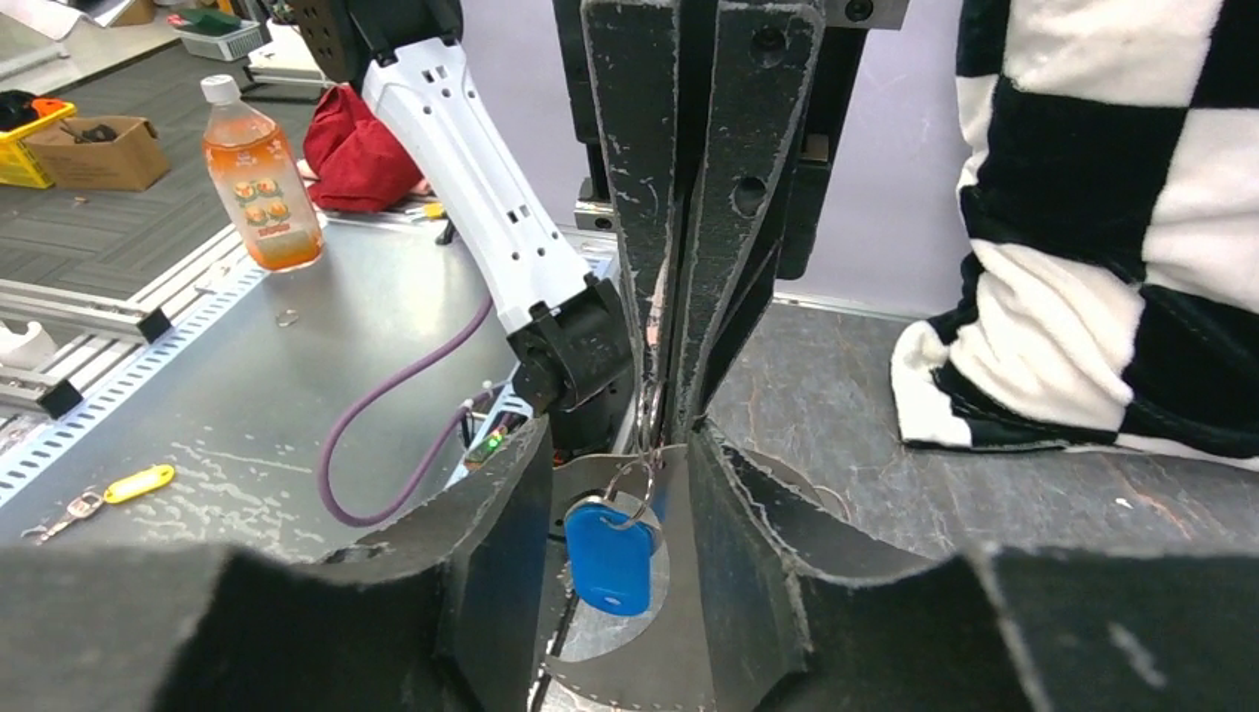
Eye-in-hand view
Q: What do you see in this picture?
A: I see dark gripper jaws in front of a metal work surface, with a blue tag on a ring between them, a white and black robot arm, an orange drink bottle and a black-and-white checkered cloth.
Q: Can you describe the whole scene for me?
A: Dark, worn gripper jaws fill the foreground, with a blue tag on a metal ring between them. On the left, a metal surface holds a bottle of orange drink, a yellow tag with a key ring, and a purple cable near a white and black robot arm. A black-and-white checkered cloth is on the right, and boxes and a basket sit on the floor in the background.
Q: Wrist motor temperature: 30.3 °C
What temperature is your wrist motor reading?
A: 30.3 °C
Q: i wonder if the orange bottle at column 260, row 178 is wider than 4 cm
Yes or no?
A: yes
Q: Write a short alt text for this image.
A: A robot gripper with a blue key tag hanging between its jaws above a workbench.
